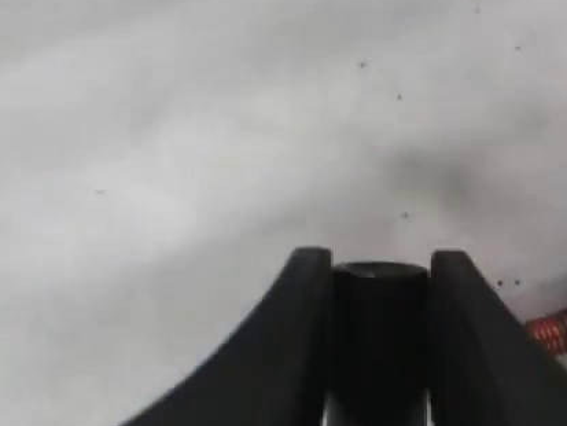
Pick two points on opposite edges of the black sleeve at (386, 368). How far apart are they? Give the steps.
Actual span ~ 1.5 cm
Opposite edges: (333, 367), (425, 370)
Apparent span = sqrt((425 - 333)**2 + (370 - 367)**2) = 92 px
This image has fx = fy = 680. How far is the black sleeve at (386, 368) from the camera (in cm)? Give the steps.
Depth = focal length * actual span / apparent span = 680 * 1.5 / 92 = 11.1 cm
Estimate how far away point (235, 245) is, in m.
0.16
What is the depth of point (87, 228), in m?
0.16
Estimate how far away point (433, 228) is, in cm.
16.8
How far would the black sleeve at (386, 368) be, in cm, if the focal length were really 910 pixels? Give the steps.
Depth = focal length * actual span / apparent span = 910 * 1.5 / 92 = 14.8 cm
